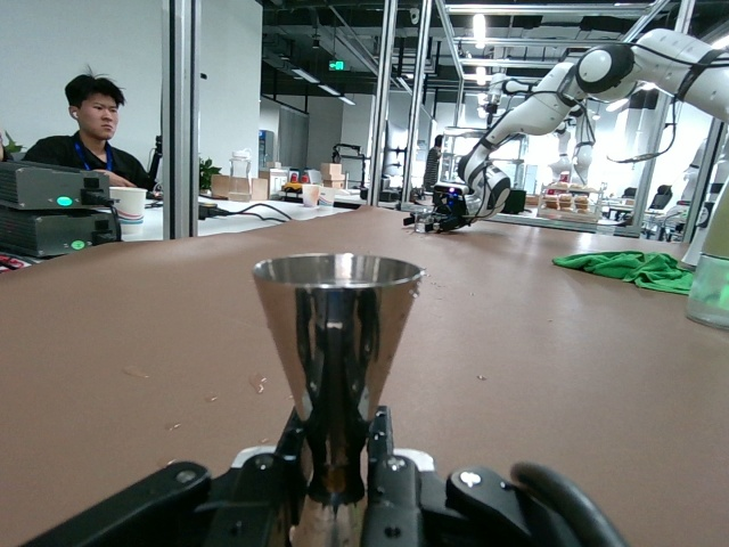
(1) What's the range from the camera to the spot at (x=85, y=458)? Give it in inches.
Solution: 8.2
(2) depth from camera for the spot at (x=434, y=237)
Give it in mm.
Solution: 1114
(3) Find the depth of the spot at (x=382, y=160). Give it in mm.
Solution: 1935
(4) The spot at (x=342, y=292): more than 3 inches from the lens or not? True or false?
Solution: True.
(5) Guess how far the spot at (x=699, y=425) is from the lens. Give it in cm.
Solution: 29.3
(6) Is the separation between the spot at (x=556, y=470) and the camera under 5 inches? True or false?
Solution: False.
